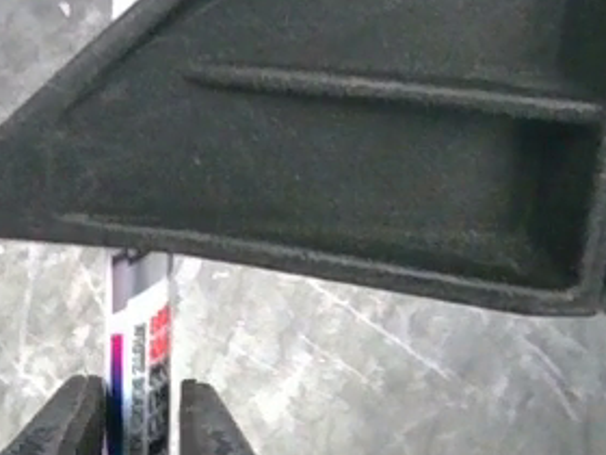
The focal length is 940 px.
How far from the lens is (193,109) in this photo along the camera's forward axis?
118 millimetres

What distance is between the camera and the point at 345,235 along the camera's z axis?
0.402ft

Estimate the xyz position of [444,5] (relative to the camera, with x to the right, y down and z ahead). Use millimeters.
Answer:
(16, -25, 113)

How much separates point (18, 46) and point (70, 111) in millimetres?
292

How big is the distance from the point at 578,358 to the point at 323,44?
1.089 ft

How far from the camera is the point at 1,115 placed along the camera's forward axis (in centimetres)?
37.2

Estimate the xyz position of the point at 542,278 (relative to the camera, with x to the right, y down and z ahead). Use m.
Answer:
(0.028, 0.006, 0.115)

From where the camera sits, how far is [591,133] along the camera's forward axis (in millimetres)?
109

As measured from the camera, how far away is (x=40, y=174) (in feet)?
0.395

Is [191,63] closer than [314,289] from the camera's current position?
Yes

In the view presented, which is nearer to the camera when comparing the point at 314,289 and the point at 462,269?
the point at 462,269

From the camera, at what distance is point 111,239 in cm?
12.2

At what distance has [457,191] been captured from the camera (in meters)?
0.120

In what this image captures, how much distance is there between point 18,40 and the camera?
39.0cm
